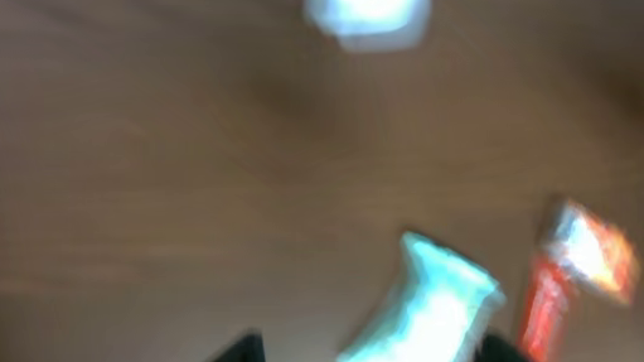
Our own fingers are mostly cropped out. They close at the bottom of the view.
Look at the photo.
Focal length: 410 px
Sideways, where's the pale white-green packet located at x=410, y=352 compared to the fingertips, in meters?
From here, 0.034 m to the right.
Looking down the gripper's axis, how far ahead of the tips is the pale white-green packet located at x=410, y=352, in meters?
About 0.181 m.
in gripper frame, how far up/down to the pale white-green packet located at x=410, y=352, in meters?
The gripper should go 0.184 m down.
